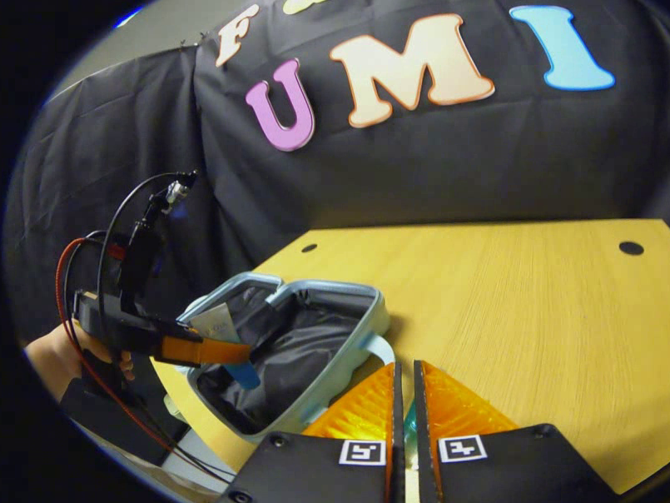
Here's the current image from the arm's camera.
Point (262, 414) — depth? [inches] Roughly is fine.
12
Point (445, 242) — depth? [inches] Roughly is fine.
23
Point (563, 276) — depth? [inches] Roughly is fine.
12
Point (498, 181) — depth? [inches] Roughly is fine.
20
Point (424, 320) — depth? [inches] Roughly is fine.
15
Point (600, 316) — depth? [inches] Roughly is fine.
8
